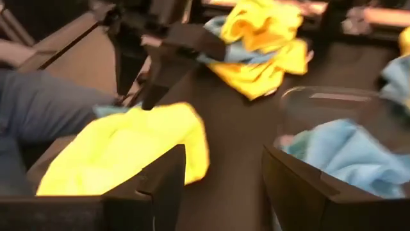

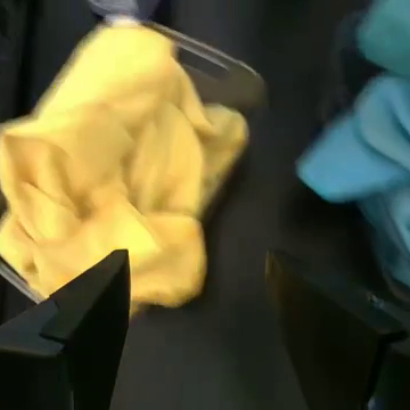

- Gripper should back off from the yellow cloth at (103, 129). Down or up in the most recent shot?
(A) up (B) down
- B
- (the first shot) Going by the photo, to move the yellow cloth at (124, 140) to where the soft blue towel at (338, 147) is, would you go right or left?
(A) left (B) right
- B
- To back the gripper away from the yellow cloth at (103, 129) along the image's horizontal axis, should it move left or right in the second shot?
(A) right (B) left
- A
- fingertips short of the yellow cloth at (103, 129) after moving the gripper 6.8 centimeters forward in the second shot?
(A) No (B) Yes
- B
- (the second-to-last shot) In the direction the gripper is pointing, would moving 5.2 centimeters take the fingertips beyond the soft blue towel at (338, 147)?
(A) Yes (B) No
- B
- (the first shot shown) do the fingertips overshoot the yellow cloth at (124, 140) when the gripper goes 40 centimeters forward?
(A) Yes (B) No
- A
